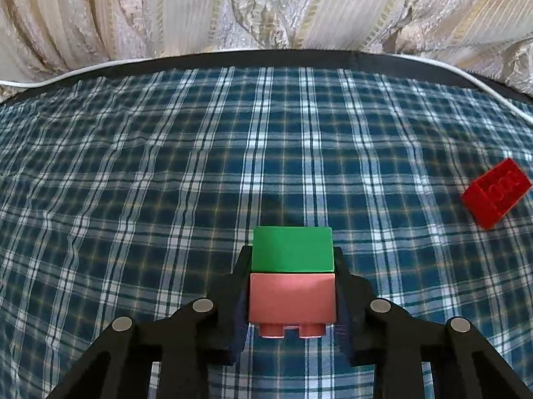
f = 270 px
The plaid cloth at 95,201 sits 152 mm from the camera.
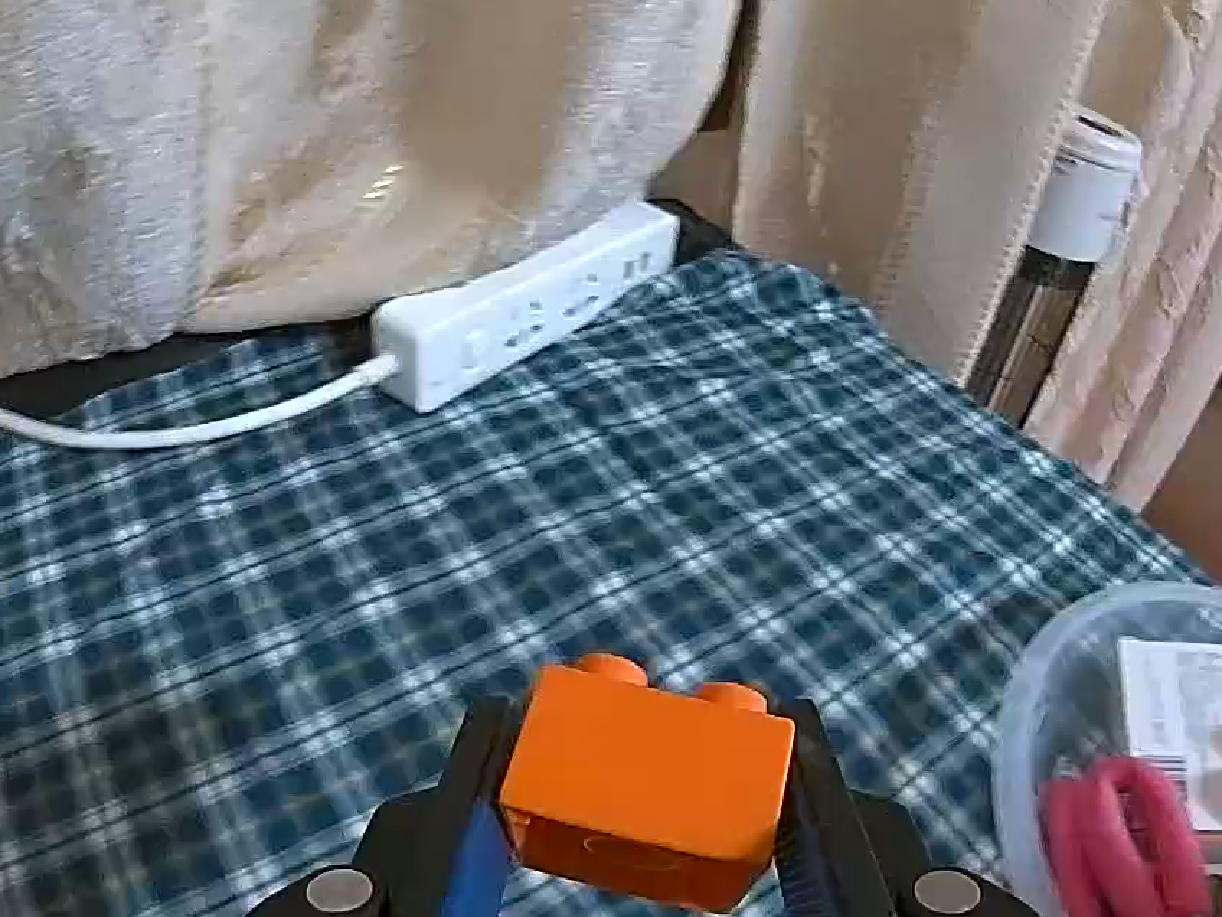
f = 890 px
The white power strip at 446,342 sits 365 mm from the camera.
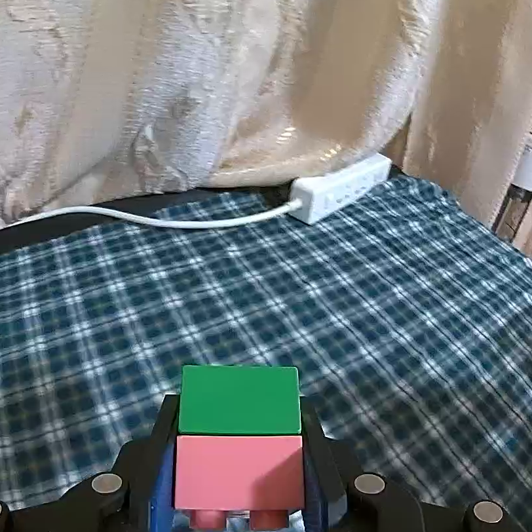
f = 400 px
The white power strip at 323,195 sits 411 mm from the camera.
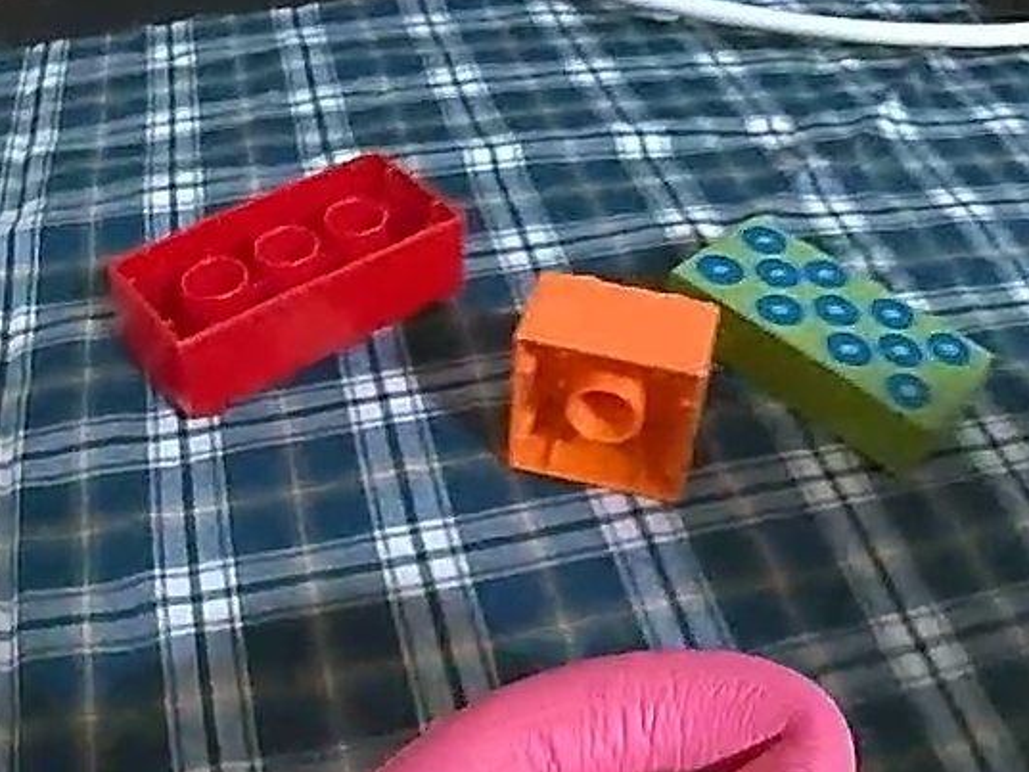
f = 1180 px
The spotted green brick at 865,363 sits 211 mm from the camera.
